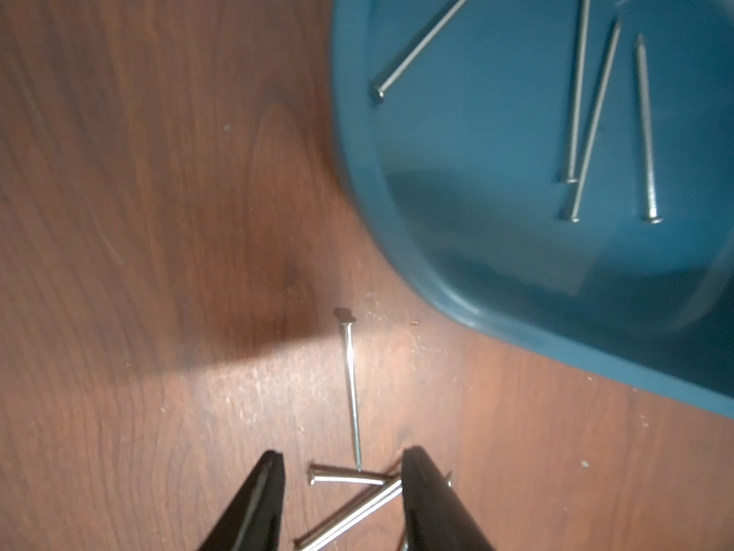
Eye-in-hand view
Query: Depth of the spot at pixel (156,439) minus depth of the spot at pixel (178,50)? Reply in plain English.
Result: I'd say 1.0 inches.
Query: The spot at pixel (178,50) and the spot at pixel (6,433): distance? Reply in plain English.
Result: Straight line: 5.6 inches.
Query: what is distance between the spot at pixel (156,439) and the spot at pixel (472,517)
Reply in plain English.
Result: Roughly 6.8 inches.
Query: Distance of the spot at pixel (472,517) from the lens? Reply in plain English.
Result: I'd estimate 7.1 inches.
